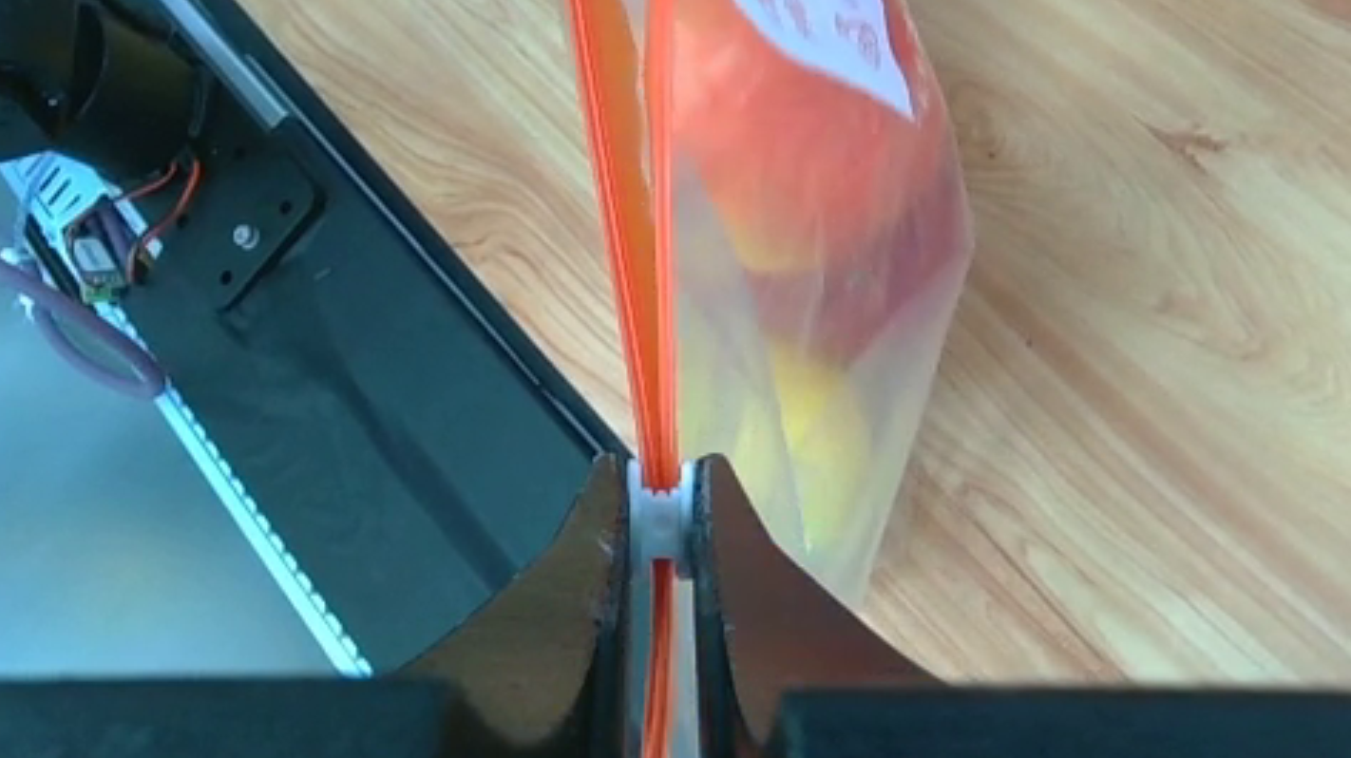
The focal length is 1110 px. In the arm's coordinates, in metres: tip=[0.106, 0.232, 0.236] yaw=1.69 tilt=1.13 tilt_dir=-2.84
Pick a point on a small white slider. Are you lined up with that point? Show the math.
Small white slider: pixel (662, 502)
Going straight down, the gripper lands at: (926, 547)
Error right in the image ≈ 0.006 m (measured parallel to the ground, though from here the point appears left of the landing spot)
Error up in the image ≈ -0.004 m
Image right, in the arm's axes = (cos(yaw), sin(yaw)) = (cos(1.69), sin(1.69)) = (-0.119, 0.993)
Image up, in the arm's axes = (-sin(yaw), cos(yaw)) = (-0.993, -0.119)
Move = error right × image right + error up × image up = 0.006 × (-0.119, 0.993) + (-0.004) × (-0.993, -0.119) = (0.003, 0.006) m
Target = tip + move = (0.106, 0.232) + (0.003, 0.006) = (0.109, 0.238) m
Length of the move = √(0.003² + 0.006²) = 0.007 m
Lined up (within 0.02 m)? 0.007 < 0.02, so yes
